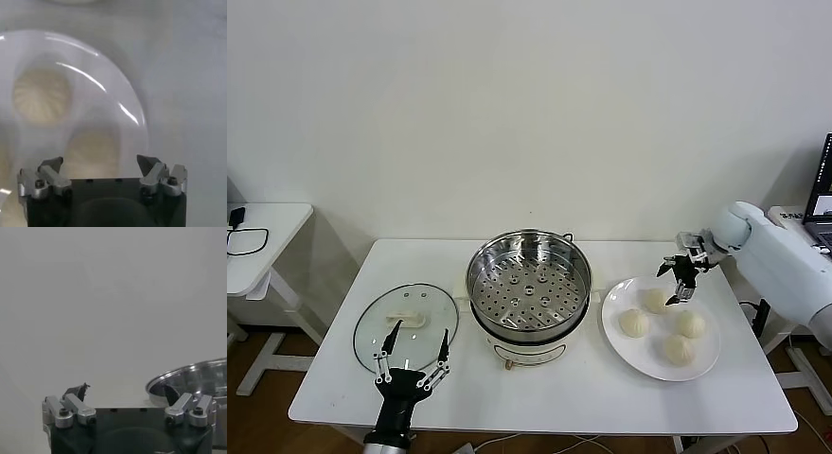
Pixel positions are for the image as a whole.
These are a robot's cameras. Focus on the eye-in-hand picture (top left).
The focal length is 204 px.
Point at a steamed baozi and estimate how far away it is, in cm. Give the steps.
Location: (43, 97)
Opposite edges: (13, 96), (70, 96)
Apparent span = 70 - 13 = 57 px
Real span: about 7.6 cm
Depth = focal length * real span / apparent span = 204 * 7.6 / 57 = 27.2 cm
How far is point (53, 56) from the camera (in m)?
0.30
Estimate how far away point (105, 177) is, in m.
0.30
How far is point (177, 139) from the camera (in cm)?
33.3
